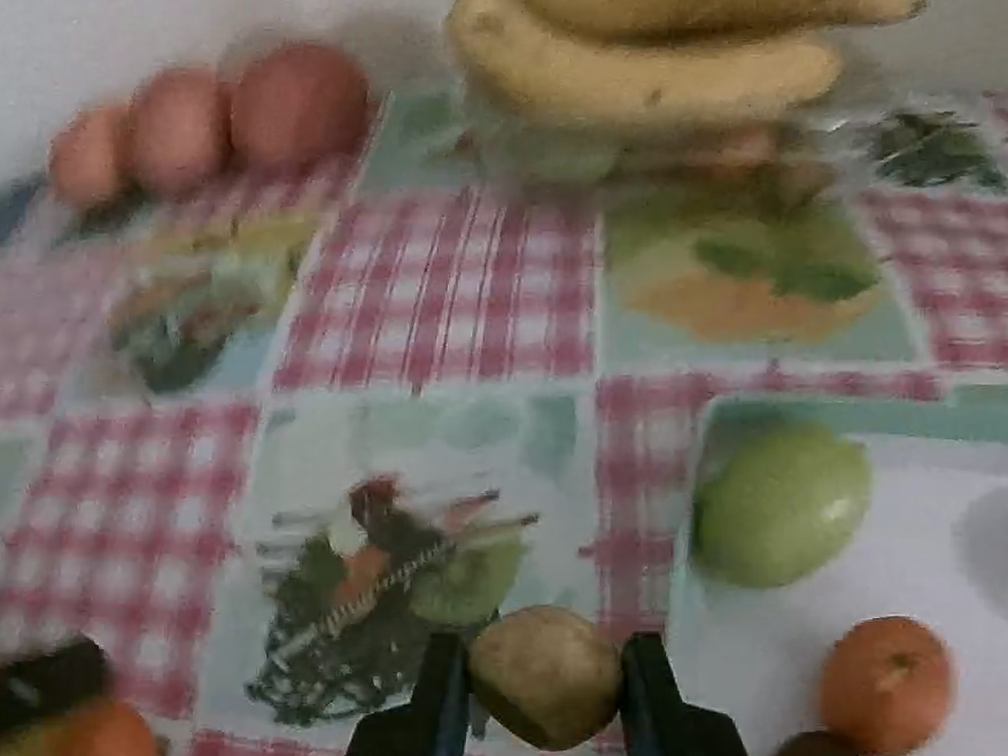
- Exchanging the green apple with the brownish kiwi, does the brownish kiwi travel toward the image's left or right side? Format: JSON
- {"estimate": "right"}
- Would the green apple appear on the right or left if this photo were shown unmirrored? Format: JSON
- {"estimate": "right"}
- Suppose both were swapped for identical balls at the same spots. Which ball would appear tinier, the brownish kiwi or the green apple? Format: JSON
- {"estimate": "the green apple"}
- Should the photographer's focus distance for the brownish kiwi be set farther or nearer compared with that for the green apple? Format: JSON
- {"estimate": "nearer"}
